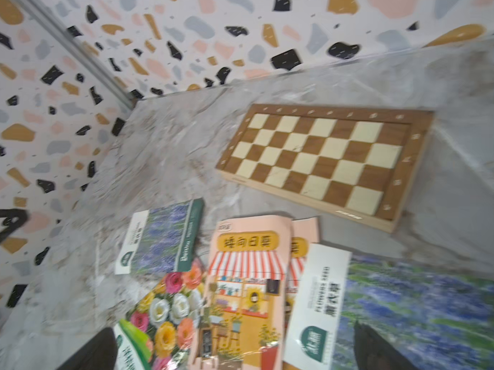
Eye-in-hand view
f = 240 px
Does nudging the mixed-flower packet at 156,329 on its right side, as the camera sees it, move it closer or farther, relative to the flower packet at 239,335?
Farther
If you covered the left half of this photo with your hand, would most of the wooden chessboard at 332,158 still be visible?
Yes
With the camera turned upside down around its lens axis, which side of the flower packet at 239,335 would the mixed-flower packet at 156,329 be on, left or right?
Right
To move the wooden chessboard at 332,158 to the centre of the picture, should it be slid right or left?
Left
